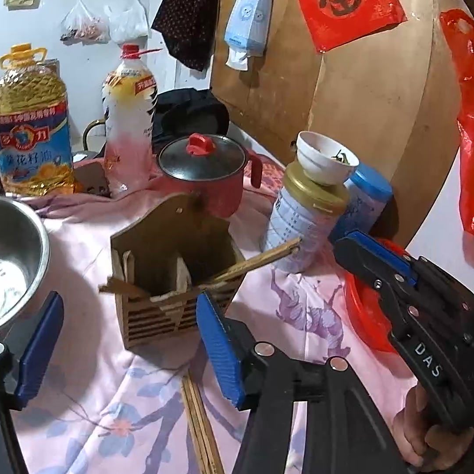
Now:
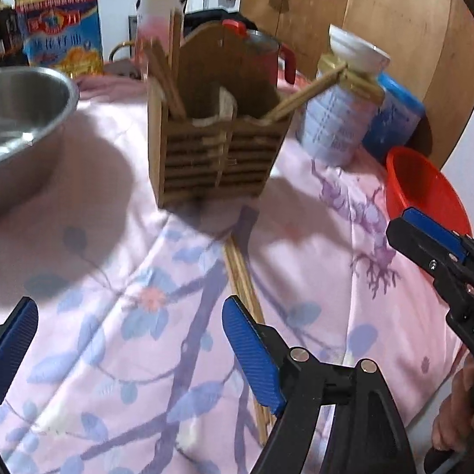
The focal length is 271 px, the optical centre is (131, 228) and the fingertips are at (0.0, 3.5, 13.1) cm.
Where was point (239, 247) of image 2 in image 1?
[194, 380]
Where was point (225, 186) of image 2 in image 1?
[184, 328]
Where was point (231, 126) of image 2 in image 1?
[186, 296]
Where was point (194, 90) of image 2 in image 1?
[154, 257]
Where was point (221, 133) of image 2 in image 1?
[177, 302]
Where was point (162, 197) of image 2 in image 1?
[127, 343]
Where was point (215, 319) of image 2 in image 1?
[173, 438]
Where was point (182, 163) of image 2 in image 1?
[143, 324]
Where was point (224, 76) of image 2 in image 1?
[183, 237]
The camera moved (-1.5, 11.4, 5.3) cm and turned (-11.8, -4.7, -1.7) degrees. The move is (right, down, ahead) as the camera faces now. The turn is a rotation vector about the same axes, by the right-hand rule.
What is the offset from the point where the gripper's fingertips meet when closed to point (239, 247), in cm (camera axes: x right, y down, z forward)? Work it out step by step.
Match in image 1: (194, 380)
Lens distortion: too large to triangulate
Depth: about 28.5 cm
Right of the camera: about 12.0 cm
Down from the camera: about 2.1 cm
From the fingertips = (right, down, depth) - fingertips = (12.0, 2.1, 28.5) - (0.0, 3.5, 13.1) = (12.0, -1.4, 15.4) cm
Between the fingers? no
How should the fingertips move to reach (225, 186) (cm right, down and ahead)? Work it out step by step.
Match in image 1: (184, 328)
Lens distortion: too large to triangulate
Depth: about 30.3 cm
Right of the camera: about 11.1 cm
Down from the camera: about -4.9 cm
From the fingertips = (right, down, depth) - fingertips = (11.1, -4.9, 30.3) - (0.0, 3.5, 13.1) = (11.1, -8.4, 17.2) cm
Between the fingers? no
